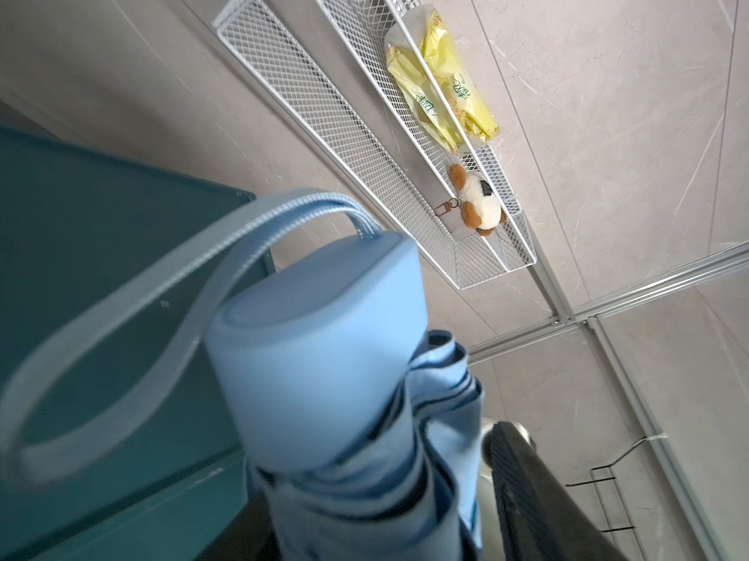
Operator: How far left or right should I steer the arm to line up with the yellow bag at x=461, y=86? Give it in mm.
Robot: right: 49
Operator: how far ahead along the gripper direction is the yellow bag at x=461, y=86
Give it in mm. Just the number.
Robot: 274
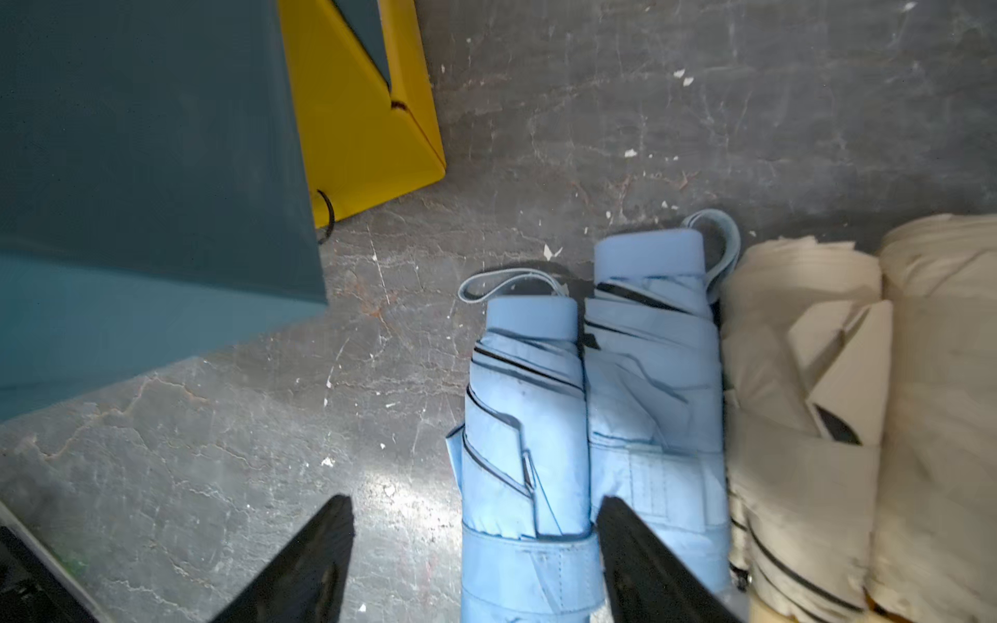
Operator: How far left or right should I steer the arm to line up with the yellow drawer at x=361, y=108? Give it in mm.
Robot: left: 65
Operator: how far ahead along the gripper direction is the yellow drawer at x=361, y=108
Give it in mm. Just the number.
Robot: 134
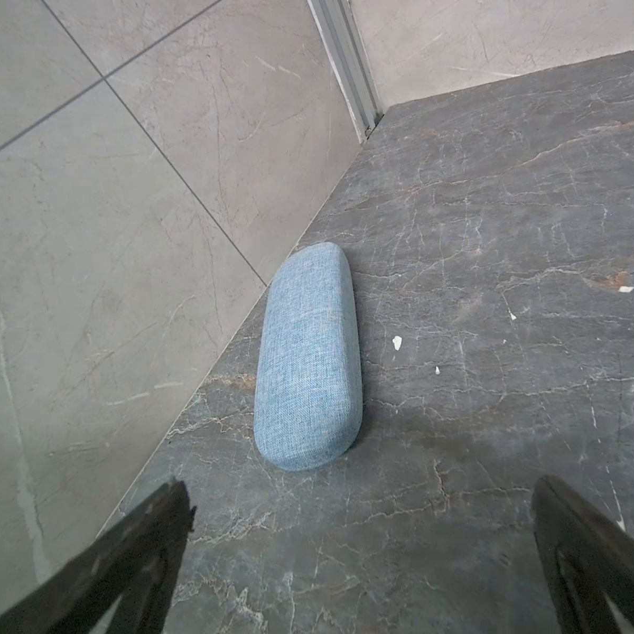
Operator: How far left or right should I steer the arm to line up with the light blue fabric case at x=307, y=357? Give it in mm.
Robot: left: 30
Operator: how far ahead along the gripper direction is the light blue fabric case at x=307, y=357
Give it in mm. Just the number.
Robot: 105
